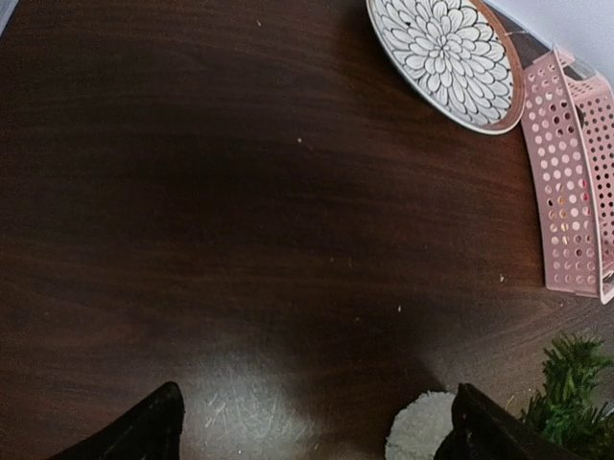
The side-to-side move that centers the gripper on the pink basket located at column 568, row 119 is twenty-seven centimetres to the right.
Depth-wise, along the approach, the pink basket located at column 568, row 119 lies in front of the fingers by twenty-three centimetres.
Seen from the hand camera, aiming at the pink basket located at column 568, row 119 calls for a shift up.
